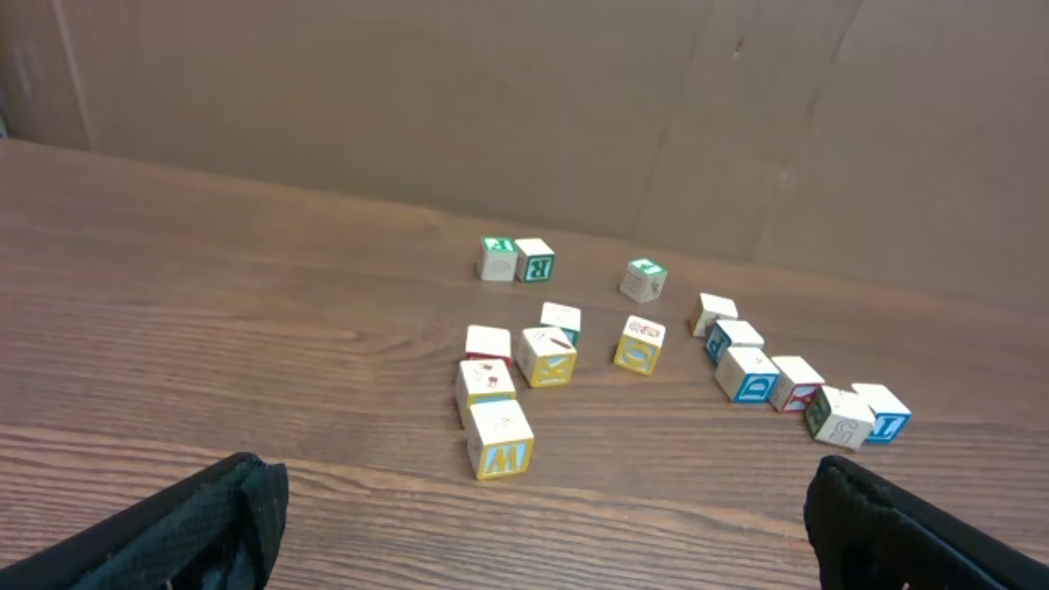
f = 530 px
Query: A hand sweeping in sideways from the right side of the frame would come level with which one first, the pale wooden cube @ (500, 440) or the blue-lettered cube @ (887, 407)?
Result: The blue-lettered cube.
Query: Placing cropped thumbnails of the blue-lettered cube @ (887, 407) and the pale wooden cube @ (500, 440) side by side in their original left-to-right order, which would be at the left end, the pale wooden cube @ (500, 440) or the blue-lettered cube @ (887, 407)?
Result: The pale wooden cube.
